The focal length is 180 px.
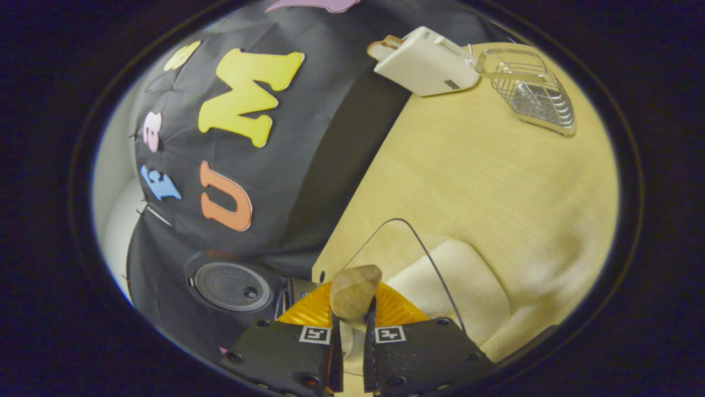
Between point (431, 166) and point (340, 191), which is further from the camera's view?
point (340, 191)

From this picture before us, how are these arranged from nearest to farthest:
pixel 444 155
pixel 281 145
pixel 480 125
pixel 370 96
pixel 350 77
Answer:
pixel 480 125, pixel 444 155, pixel 350 77, pixel 370 96, pixel 281 145

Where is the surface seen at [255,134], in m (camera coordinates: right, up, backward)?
(-0.284, 0.279, -0.450)

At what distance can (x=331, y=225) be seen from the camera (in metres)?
0.763

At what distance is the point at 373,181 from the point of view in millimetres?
533

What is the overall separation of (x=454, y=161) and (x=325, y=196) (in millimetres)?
463

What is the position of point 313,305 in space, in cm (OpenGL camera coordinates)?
(-2.2, -6.3, -9.7)

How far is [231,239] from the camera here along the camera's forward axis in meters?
0.753

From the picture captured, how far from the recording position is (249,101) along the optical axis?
1.195 feet

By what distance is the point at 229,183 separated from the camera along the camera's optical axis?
561 millimetres

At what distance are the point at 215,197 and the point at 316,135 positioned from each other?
0.501 meters

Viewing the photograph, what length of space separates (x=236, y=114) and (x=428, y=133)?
541 mm

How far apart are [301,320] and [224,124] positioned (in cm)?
62.1

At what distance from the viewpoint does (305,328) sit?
0.219ft

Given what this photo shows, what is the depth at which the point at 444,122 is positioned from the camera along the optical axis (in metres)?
0.314

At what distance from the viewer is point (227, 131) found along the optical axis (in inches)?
16.67

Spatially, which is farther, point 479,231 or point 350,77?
point 350,77

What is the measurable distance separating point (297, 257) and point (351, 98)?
0.834 metres

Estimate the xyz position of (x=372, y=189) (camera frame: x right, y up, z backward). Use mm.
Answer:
(68, 84, -524)

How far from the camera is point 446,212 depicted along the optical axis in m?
0.266

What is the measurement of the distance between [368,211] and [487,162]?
343mm

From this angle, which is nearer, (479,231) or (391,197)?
(479,231)

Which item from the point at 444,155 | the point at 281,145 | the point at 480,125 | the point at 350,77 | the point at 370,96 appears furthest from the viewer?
the point at 281,145
